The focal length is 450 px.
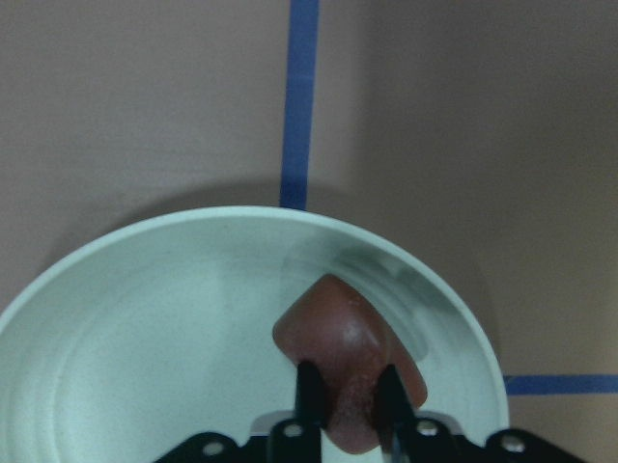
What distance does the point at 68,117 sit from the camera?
0.152 metres

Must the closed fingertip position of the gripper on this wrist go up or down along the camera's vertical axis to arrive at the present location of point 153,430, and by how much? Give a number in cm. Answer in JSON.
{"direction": "down", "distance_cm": 2.3}

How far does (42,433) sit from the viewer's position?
172mm

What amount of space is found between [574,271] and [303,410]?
0.132 metres

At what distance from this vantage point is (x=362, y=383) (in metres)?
0.145

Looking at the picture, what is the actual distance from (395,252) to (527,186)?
68mm

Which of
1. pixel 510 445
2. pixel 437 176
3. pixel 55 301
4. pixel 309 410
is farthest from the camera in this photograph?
pixel 437 176

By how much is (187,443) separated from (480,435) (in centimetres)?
12.4

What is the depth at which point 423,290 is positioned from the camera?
160 mm

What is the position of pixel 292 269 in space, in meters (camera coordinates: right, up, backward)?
(-0.008, -0.015, -0.169)

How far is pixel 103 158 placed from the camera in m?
0.156

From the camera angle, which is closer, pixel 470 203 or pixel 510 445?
pixel 510 445

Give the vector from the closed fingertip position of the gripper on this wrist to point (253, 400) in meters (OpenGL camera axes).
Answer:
(-0.036, -0.012, -0.023)

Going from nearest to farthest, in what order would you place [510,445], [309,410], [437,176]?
1. [510,445]
2. [309,410]
3. [437,176]

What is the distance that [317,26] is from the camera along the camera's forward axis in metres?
0.153

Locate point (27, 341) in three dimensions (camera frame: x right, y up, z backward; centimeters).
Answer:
(-9.8, -3.8, -15.2)

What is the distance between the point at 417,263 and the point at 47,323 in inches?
5.06

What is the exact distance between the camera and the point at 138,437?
0.182 meters

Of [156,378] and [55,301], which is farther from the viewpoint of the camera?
[156,378]

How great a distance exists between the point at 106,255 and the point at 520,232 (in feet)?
0.506

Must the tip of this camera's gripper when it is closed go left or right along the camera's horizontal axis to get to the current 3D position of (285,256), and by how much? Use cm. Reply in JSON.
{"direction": "left", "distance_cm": 2.2}

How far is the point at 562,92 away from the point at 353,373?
12.9cm

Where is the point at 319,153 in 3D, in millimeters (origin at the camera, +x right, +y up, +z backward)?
(2, 28, -164)

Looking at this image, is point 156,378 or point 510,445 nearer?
point 510,445

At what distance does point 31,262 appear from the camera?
0.163m

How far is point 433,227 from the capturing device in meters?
0.175

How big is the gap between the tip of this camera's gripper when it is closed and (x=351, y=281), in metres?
0.041
